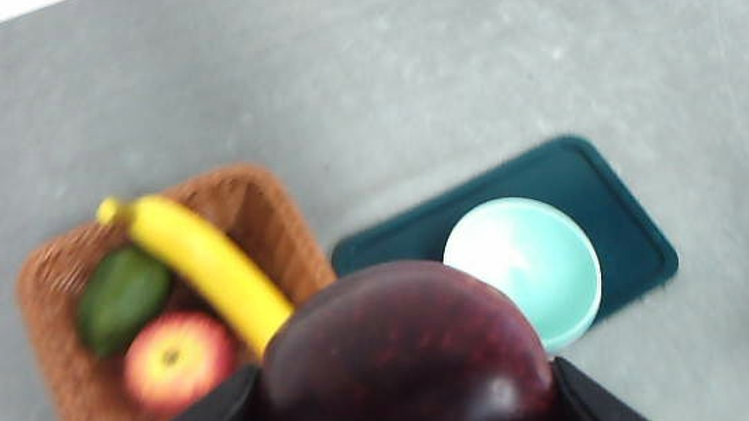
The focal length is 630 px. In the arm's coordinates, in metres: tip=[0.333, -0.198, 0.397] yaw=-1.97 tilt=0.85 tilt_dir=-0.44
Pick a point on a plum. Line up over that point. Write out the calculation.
Plum: at (408, 409)
Spot straight below the gripper: (413, 379)
Offset right in the image ≈ -0.002 m
Offset up in the image ≈ -0.012 m
Image right, in the arm's axes = (cos(yaw), sin(yaw)) = (cos(-1.97), sin(-1.97)) = (-0.389, -0.921)
Image up, in the arm's axes = (-sin(yaw), cos(yaw)) = (0.921, -0.389)
Move = offset right × image right + offset up × image up = -0.002 × (-0.389, -0.921) + (-0.012) × (0.921, -0.389) = (-0.010, 0.007) m
New position = tip + move = (0.333, -0.198) + (-0.010, 0.007) = (0.323, -0.191) m
Length of the move = √((-0.010)² + 0.007²) = 0.012 m
Already lined up (within 0.02 m)? 0.012 < 0.02, so yes
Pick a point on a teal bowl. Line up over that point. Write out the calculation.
Teal bowl: at (524, 262)
Spot straight below the gripper: (413, 379)
Offset right in the image ≈ 0.111 m
Offset up in the image ≈ 0.192 m
Image right, in the arm's axes = (cos(yaw), sin(yaw)) = (cos(-1.97), sin(-1.97)) = (-0.389, -0.921)
Image up, in the arm's axes = (-sin(yaw), cos(yaw)) = (0.921, -0.389)
Move = offset right × image right + offset up × image up = 0.111 × (-0.389, -0.921) + 0.192 × (0.921, -0.389) = (0.134, -0.177) m
New position = tip + move = (0.333, -0.198) + (0.134, -0.177) = (0.467, -0.375) m
Length of the move = √(0.134² + (-0.177)²) = 0.222 m
Already lined up (within 0.02 m)? 0.222 ≥ 0.02, so no
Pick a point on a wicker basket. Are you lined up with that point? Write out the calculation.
Wicker basket: at (86, 394)
Spot straight below the gripper: (413, 379)
Offset right in the image ≈ -0.204 m
Offset up in the image ≈ 0.071 m, after correcting for the viewing angle (in raw pixels, the point is below the landing spot)
Image right, in the arm's axes = (cos(yaw), sin(yaw)) = (cos(-1.97), sin(-1.97)) = (-0.389, -0.921)
Image up, in the arm's axes = (-sin(yaw), cos(yaw)) = (0.921, -0.389)
Move = offset right × image right + offset up × image up = -0.204 × (-0.389, -0.921) + 0.071 × (0.921, -0.389) = (0.145, 0.160) m
New position = tip + move = (0.333, -0.198) + (0.145, 0.160) = (0.478, -0.038) m
Length of the move = √(0.145² + 0.160²) = 0.216 m
Lined up (within 0.02 m)? 0.216 ≥ 0.02, so no
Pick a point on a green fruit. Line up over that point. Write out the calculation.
Green fruit: at (122, 297)
Spot straight below the gripper: (413, 379)
Offset right in the image ≈ -0.188 m
Offset up in the image ≈ 0.134 m
Image right, in the arm's axes = (cos(yaw), sin(yaw)) = (cos(-1.97), sin(-1.97)) = (-0.389, -0.921)
Image up, in the arm's axes = (-sin(yaw), cos(yaw)) = (0.921, -0.389)
Move = offset right × image right + offset up × image up = -0.188 × (-0.389, -0.921) + 0.134 × (0.921, -0.389) = (0.197, 0.121) m
New position = tip + move = (0.333, -0.198) + (0.197, 0.121) = (0.530, -0.077) m
Length of the move = √(0.197² + 0.121²) = 0.231 m
Already lined up (within 0.02 m)? 0.231 ≥ 0.02, so no
